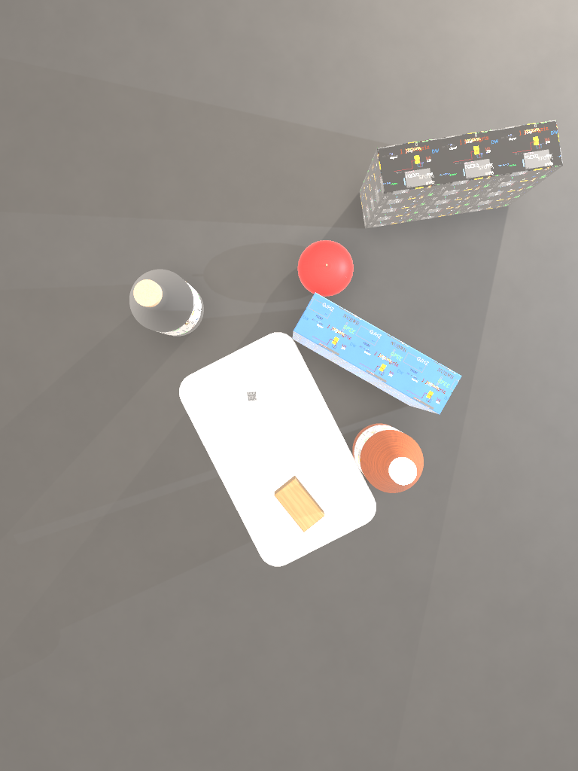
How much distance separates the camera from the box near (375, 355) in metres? roughly 1.13 metres
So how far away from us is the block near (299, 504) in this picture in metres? roughly 1.22 metres
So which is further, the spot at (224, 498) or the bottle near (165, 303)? the spot at (224, 498)
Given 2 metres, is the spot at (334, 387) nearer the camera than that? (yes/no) yes
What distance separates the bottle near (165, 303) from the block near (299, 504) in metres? roughly 0.29 metres
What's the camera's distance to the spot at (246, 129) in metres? roughly 1.41 metres
